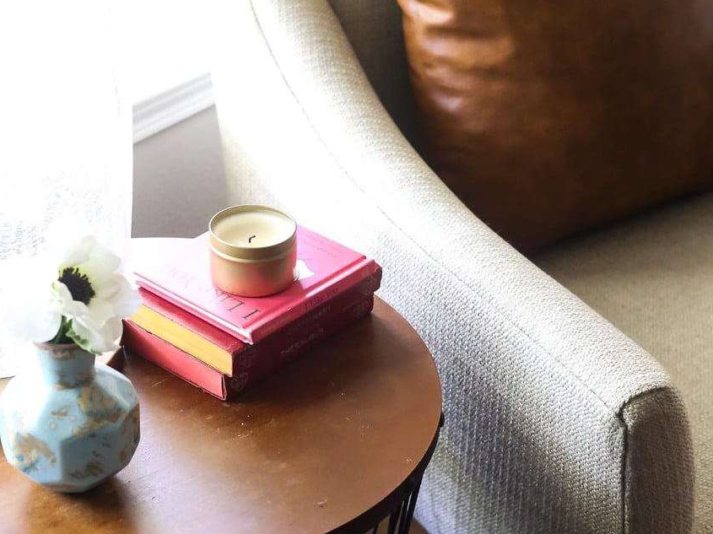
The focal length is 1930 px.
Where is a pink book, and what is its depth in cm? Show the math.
Pixel: (259, 358)
Edge pixels: (130, 352), (370, 311)
Size in pixels = √((370 - 130)² + (352 - 311)²) = 243 px
True size ≈ 17.9 cm
Depth = focal length × true size / size in pixels = 1930 × 17.9 / 243 = 142.2 cm
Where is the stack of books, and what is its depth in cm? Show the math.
Pixel: (239, 321)
Edge pixels: (122, 326), (375, 290)
Size in pixels = √((375 - 122)² + (326 - 290)²) = 256 px
True size ≈ 18.8 cm
Depth = focal length × true size / size in pixels = 1930 × 18.8 / 256 = 141.7 cm
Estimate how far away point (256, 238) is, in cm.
143.0
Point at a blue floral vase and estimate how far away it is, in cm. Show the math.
Pixel: (68, 419)
Edge pixels: (35, 343), (96, 484)
Size in pixels = √((96 - 35)² + (484 - 343)²) = 154 px
True size ≈ 10.1 cm
Depth = focal length × true size / size in pixels = 1930 × 10.1 / 154 = 126.6 cm
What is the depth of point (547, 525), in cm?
141.9
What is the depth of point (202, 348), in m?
1.391
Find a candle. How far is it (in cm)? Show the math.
Pixel: (251, 250)
Edge pixels: (245, 204), (259, 295)
Size in pixels = √((259 - 245)² + (295 - 204)²) = 92 px
True size ≈ 6.8 cm
Depth = focal length × true size / size in pixels = 1930 × 6.8 / 92 = 142.7 cm
